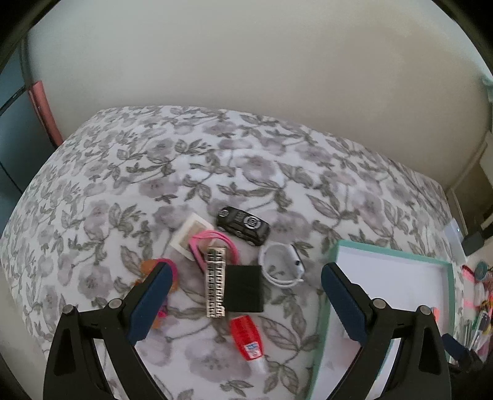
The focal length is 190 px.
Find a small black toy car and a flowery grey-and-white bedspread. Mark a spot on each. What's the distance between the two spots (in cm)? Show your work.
Small black toy car: at (231, 220), depth: about 24.0 cm
Flowery grey-and-white bedspread: at (105, 206), depth: about 26.8 cm
Difference across the image: about 23.2 cm
Depth difference = 26.8 - 24.0 = 2.8 cm
Total distance = sqrt(difference across the image^2 + depth difference^2) = sqrt(23.2^2 + 2.8^2) = 23.4 cm
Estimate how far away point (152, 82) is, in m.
0.44
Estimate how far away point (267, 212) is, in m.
0.27
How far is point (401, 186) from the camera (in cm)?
32.0
